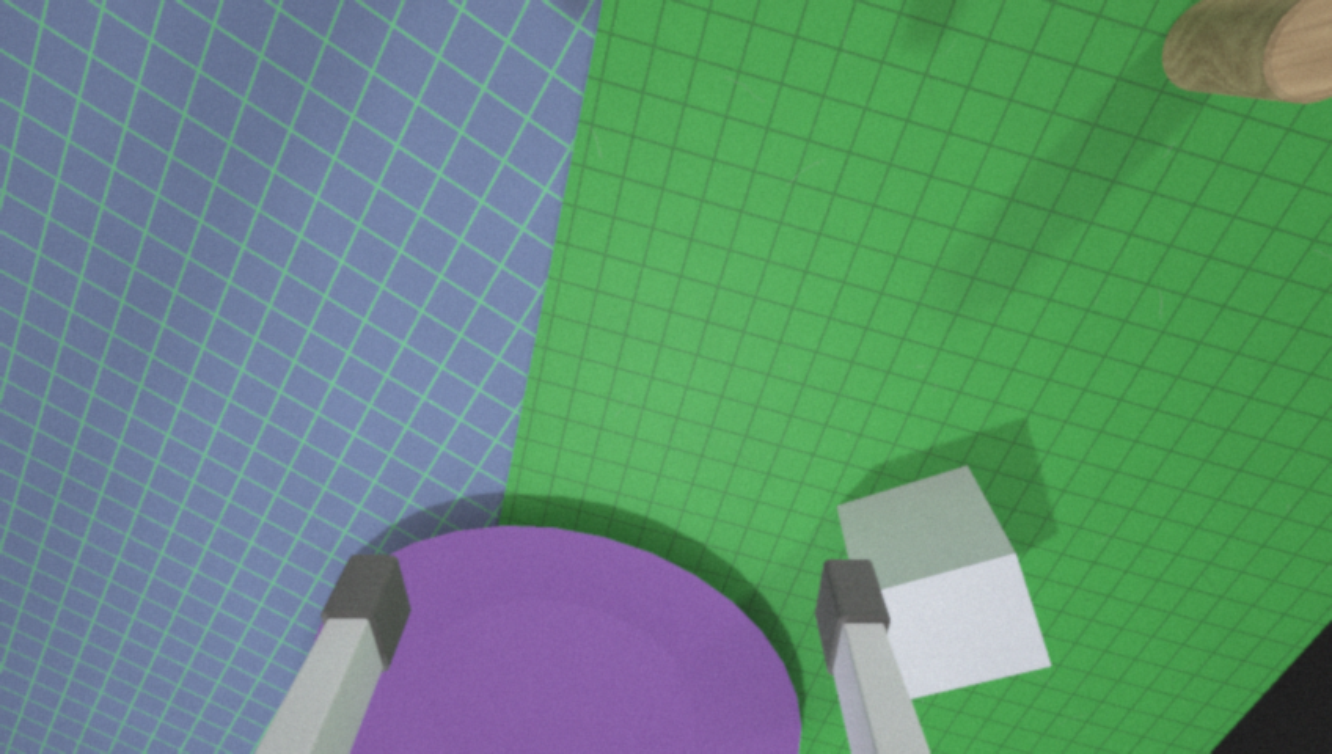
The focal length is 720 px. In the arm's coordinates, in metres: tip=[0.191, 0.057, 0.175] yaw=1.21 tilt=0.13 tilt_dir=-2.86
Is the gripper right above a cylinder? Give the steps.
Cylinder: pixel (1254, 49)
Going straight down, the gripper lands at: (673, 303)
Gap right in the image ~ 0.166 m
Gap up in the image ~ 0.099 m
Image right, in the arm's axes = (cos(yaw), sin(yaw)) = (cos(1.21), sin(1.21)) = (0.353, 0.936)
Image up, in the arm's axes = (-sin(yaw), cos(yaw)) = (-0.936, 0.353)
Move = gap right * image right + gap up * image up = 0.166 * (0.353, 0.936) + 0.099 * (-0.936, 0.353) = (-0.034, 0.190) m
Target = tip + move = (0.191, 0.057) + (-0.034, 0.190) = (0.157, 0.247) m
Distance to move = sqrt((-0.034)**2 + 0.190**2) = 0.193 m
Lined up (within 0.02 m)? 0.193 >= 0.02, so no
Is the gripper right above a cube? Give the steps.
Cube: pixel (946, 583)
Going straight down, the gripper lands at: (673, 303)
Gap right in the image ~ 0.111 m
Gap up in the image ~ -0.087 m
Image right, in the arm's axes = (cos(yaw), sin(yaw)) = (cos(1.21), sin(1.21)) = (0.353, 0.936)
Image up, in the arm's axes = (-sin(yaw), cos(yaw)) = (-0.936, 0.353)
Move = gap right * image right + gap up * image up = 0.111 * (0.353, 0.936) + (-0.087) * (-0.936, 0.353) = (0.121, 0.073) m
Target = tip + move = (0.191, 0.057) + (0.121, 0.073) = (0.312, 0.130) m
Distance to move = sqrt(0.121**2 + 0.073**2) = 0.141 m
Lined up (within 0.02 m)? 0.141 >= 0.02, so no
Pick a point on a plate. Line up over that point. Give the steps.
Plate: pixel (572, 655)
Going straight down, the gripper lands at: (673, 303)
Gap right in the image ~ -0.051 m
Gap up in the image ~ -0.201 m
Image right, in the arm's axes = (cos(yaw), sin(yaw)) = (cos(1.21), sin(1.21)) = (0.353, 0.936)
Image up, in the arm's axes = (-sin(yaw), cos(yaw)) = (-0.936, 0.353)
Move = gap right * image right + gap up * image up = -0.051 * (0.353, 0.936) + (-0.201) * (-0.936, 0.353) = (0.170, -0.119) m
Target = tip + move = (0.191, 0.057) + (0.170, -0.119) = (0.361, -0.062) m
Distance to move = sqrt(0.170**2 + (-0.119)**2) = 0.208 m
Lined up before moving (within 0.02 m)? 0.208 >= 0.02, so no
